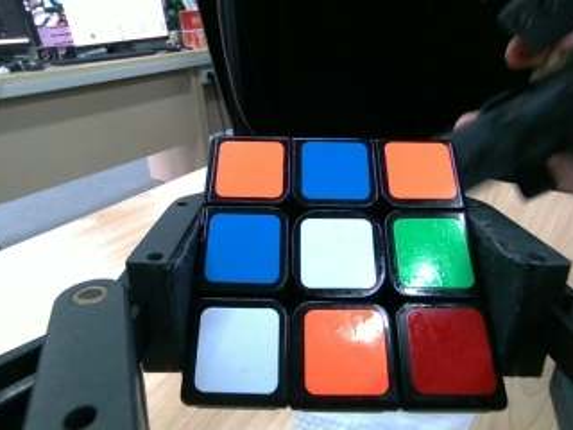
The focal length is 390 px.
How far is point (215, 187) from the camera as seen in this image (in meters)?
0.092

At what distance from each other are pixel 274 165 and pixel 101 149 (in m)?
1.682

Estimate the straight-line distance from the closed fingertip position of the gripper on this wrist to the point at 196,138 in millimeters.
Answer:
1941

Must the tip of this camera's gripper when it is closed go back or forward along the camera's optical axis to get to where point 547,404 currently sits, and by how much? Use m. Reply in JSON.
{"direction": "forward", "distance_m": 0.104}

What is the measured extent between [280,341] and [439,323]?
3.3 cm

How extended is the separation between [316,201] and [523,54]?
0.161m

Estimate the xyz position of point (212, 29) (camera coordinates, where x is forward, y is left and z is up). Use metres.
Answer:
(1.435, 0.275, 0.687)

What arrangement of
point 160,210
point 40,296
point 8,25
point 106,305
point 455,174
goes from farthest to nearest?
point 8,25, point 160,210, point 40,296, point 455,174, point 106,305

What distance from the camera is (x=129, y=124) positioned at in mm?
1653

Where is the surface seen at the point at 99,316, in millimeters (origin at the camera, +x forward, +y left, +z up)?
(64, 31, -17)

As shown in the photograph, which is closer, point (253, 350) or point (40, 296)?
point (253, 350)

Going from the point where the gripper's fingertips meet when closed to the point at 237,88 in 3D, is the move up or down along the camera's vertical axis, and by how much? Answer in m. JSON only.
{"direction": "up", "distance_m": 0.485}

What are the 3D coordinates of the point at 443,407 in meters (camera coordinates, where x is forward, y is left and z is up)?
(0.075, -0.030, -0.037)

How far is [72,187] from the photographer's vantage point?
1713 mm

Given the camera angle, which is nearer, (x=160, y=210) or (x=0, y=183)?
(x=160, y=210)

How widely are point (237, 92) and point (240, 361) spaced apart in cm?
151.2

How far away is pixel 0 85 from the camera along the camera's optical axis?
1.248 meters

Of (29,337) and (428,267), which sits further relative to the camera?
(29,337)

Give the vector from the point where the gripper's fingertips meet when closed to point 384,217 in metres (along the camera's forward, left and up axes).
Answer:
(-0.021, -0.013, 0.001)

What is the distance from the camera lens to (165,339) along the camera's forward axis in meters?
0.075

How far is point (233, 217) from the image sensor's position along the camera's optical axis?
0.090 metres

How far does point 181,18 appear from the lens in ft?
6.725

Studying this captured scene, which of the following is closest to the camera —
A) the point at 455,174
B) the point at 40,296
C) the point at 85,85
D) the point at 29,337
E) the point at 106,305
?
the point at 106,305

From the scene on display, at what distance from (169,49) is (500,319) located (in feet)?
7.072

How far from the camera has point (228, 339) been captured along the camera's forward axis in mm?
79

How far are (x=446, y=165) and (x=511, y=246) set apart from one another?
27mm

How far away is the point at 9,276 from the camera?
36.4cm
